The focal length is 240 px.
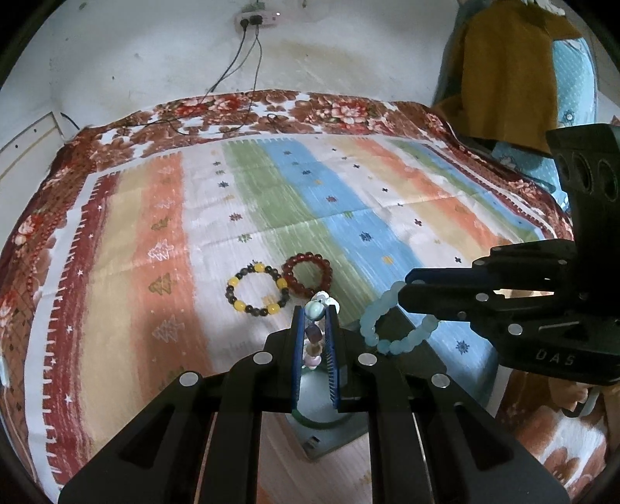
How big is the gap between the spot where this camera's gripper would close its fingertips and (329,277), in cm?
19.2

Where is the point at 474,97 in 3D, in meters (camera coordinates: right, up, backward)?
(0.854, 0.844, -0.832)

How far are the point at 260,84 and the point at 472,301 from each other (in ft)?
3.707

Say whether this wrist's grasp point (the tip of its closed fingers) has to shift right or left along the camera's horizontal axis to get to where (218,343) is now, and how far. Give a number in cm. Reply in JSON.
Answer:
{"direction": "left", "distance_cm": 10.2}

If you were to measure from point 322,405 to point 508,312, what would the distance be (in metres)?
0.190

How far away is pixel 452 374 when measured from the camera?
22.9 cm

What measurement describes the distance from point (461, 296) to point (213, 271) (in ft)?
0.941

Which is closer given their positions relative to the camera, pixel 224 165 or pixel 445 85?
pixel 224 165

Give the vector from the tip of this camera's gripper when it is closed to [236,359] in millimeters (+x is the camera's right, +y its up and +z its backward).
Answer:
(-80, -72, -90)

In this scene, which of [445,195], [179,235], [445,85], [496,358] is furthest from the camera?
[445,85]

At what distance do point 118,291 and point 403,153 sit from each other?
0.880 metres

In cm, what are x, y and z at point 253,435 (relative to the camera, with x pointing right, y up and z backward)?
(-1.5, -4.6, -4.7)

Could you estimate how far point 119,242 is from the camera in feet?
0.993

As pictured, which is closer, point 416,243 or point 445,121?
point 416,243

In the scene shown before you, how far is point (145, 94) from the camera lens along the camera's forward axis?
0.636 metres

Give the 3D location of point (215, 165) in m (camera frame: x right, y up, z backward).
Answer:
(-0.232, 0.214, -0.502)

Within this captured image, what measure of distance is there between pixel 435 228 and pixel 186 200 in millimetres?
500

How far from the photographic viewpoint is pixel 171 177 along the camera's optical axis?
17.67 inches

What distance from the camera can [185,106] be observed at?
0.732 m

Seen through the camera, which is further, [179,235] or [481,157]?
[481,157]

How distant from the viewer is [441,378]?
6.3 centimetres

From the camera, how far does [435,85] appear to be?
109.5 cm

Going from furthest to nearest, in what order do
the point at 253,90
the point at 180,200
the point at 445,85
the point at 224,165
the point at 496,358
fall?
1. the point at 445,85
2. the point at 253,90
3. the point at 224,165
4. the point at 180,200
5. the point at 496,358

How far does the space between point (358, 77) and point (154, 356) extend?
52.65 inches

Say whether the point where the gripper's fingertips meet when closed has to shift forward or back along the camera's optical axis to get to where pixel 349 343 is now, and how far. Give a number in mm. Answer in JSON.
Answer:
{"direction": "back", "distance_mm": 42}

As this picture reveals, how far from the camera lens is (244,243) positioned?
0.344 metres

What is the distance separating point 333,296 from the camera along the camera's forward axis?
30.3 cm
